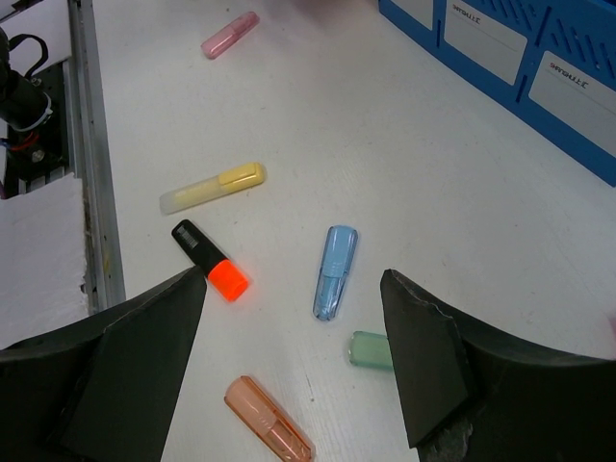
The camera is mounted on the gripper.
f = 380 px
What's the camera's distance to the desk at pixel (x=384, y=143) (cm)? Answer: 37.6 cm
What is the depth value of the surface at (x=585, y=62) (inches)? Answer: 10.2 in
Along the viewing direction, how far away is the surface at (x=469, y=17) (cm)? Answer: 32.2 cm
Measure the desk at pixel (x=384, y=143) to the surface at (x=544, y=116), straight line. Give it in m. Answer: 0.139 m
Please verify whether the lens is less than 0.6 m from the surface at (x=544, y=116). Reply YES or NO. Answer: YES
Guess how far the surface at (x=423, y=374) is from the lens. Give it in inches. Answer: 3.9 in
